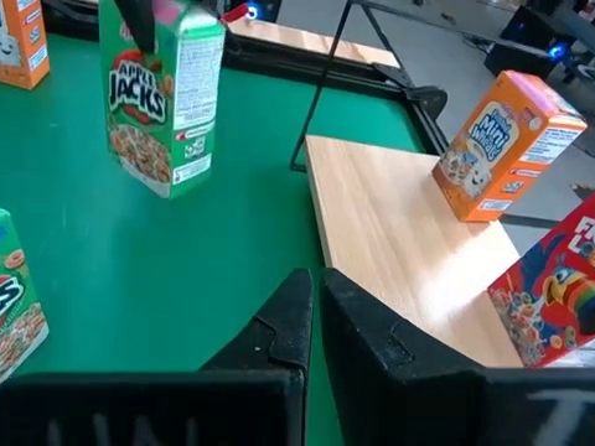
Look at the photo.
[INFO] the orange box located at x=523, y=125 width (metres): 0.080
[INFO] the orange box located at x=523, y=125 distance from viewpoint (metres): 0.322
